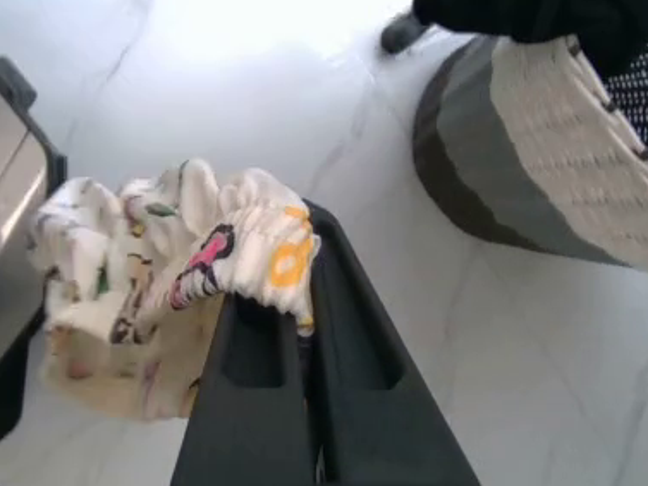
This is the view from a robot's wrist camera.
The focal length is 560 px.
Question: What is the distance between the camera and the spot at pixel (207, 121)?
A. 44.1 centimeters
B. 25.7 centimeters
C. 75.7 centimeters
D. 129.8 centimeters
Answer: C

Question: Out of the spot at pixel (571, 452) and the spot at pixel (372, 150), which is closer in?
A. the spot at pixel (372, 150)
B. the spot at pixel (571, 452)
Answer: A

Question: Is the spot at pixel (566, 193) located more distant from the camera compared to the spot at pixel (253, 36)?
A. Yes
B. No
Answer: B

